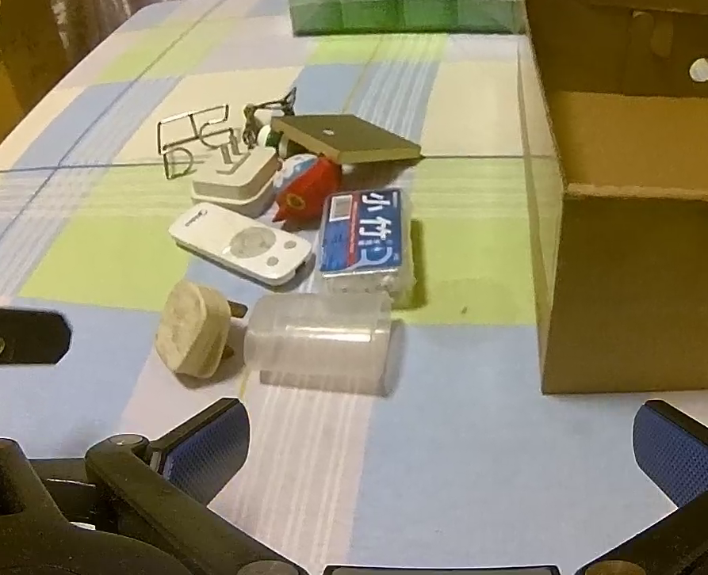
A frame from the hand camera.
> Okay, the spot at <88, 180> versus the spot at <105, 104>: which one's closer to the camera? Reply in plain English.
Of the spot at <105, 104> and the spot at <88, 180>, the one nearer the lens is the spot at <88, 180>.
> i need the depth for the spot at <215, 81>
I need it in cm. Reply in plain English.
Along the camera's viewing axis, the spot at <215, 81> is 61.8 cm out.
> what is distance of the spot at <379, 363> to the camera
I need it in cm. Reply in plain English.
The spot at <379, 363> appears at a camera distance of 30.9 cm.
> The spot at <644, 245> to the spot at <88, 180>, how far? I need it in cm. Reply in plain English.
The distance of the spot at <644, 245> from the spot at <88, 180> is about 48.2 cm.
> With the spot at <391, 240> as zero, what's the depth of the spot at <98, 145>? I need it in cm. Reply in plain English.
Subtracting the depth of the spot at <391, 240> from that of the spot at <98, 145> gives 20.8 cm.
